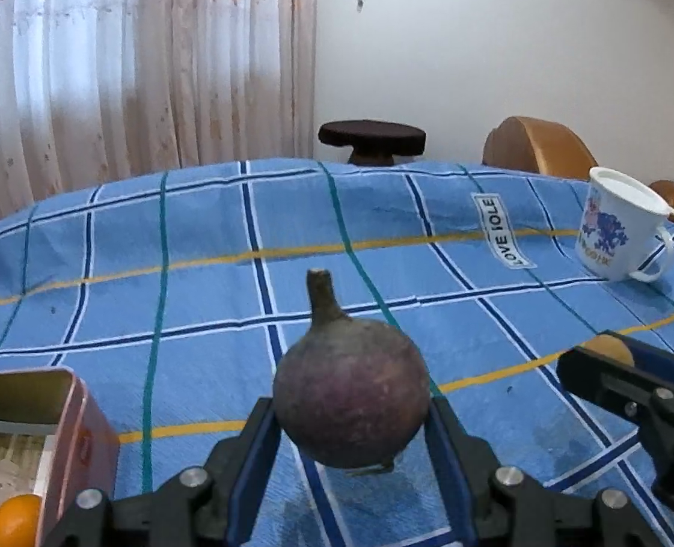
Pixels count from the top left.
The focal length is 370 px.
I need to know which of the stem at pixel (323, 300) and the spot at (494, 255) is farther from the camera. The spot at (494, 255).
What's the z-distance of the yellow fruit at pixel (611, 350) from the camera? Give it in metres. 0.113m.
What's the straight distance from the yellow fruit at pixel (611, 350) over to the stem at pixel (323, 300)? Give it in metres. 0.113m.
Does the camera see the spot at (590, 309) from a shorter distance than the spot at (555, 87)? Yep.
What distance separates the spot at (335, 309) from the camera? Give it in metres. 0.108m.
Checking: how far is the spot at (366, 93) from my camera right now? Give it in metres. 2.262m.
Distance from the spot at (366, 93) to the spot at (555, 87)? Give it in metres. 1.267m.
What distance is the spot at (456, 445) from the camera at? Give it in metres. 0.084m.
